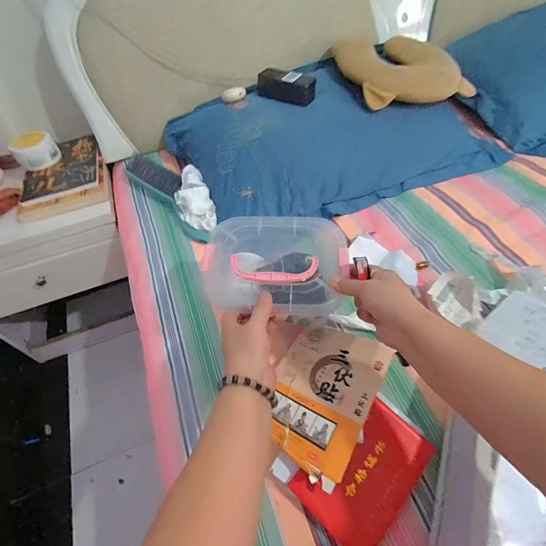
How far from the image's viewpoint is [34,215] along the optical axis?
2.396 ft

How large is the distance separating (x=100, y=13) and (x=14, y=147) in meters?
0.357

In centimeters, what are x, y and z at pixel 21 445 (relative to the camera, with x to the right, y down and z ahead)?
(-66.7, 45.7, 85.9)

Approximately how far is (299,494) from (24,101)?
3.504 feet

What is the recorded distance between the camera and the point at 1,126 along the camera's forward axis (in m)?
0.833

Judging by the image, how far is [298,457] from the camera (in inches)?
15.29

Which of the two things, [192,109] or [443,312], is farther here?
[192,109]

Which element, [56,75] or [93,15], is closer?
[93,15]

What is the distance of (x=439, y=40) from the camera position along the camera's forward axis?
3.245ft

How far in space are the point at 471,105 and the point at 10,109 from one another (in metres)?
1.196

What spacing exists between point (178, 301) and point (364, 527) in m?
0.428

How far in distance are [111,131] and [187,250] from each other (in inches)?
16.06

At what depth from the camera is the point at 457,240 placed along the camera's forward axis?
0.622 meters

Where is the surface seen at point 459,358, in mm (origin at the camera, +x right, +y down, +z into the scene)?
(166, 77, 290)

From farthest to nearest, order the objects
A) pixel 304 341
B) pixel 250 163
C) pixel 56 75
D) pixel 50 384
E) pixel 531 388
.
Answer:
pixel 50 384 → pixel 56 75 → pixel 250 163 → pixel 304 341 → pixel 531 388

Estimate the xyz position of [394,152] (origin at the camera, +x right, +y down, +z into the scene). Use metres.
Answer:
(0.279, -0.275, 0.741)

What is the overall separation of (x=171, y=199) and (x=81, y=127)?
17.73 inches

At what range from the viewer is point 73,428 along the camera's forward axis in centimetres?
91.2

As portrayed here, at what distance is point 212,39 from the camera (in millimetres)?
757

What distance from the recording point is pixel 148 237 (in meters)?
0.689

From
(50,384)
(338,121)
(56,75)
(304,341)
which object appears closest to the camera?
(304,341)

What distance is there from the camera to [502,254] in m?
0.597

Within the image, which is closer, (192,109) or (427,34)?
(192,109)
